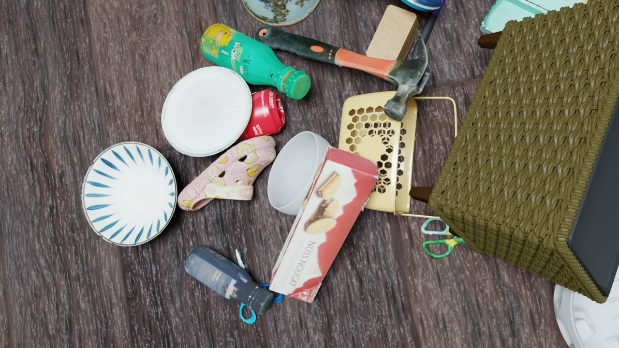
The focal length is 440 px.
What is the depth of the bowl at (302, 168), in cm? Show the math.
Endpoints: (312, 132), (275, 209)
True span ≈ 13.7 cm
Span in the image = √((312 − 275)² + (209 − 132)²) = 85 px
Depth = focal length × true span ÷ span in the image = 440 × 13.7 ÷ 85 = 70.9 cm
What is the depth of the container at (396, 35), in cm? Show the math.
Endpoints: (407, 10), (383, 59)
True span ≈ 8.9 cm
Span in the image = √((407 − 383)² + (59 − 10)²) = 55 px
Depth = focal length × true span ÷ span in the image = 440 × 8.9 ÷ 55 = 71.2 cm
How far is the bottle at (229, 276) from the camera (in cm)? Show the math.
Endpoints: (188, 253), (270, 306)
True span ≈ 16.2 cm
Span in the image = √((270 − 188)² + (306 − 253)²) = 98 px
Depth = focal length × true span ÷ span in the image = 440 × 16.2 ÷ 98 = 72.7 cm
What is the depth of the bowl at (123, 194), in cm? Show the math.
Endpoints: (129, 141), (129, 246)
True span ≈ 18.4 cm
Span in the image = 246 − 141 = 105 px
Depth = focal length × true span ÷ span in the image = 440 × 18.4 ÷ 105 = 77.1 cm
